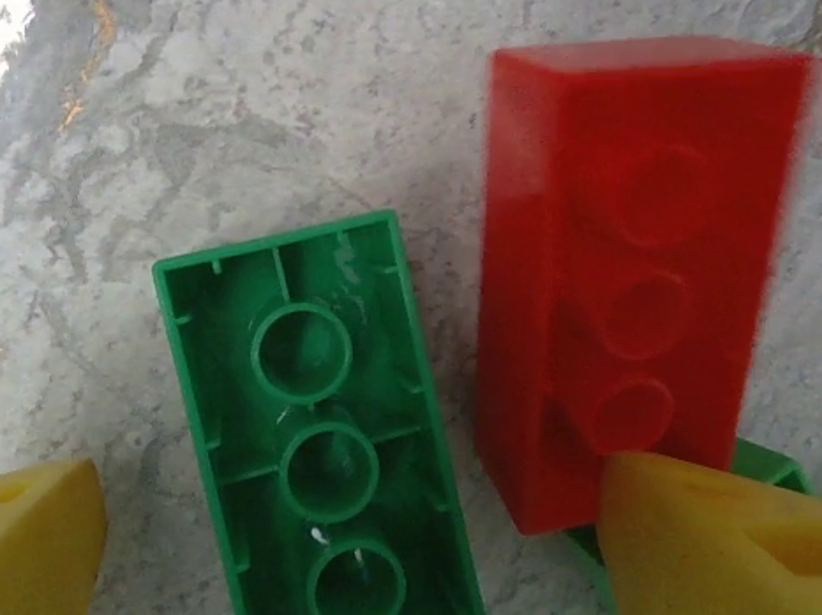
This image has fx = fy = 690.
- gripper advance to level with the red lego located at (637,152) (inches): 0.4
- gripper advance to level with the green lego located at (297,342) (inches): 0.5
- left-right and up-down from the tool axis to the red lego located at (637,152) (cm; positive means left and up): [-3.5, 4.4]
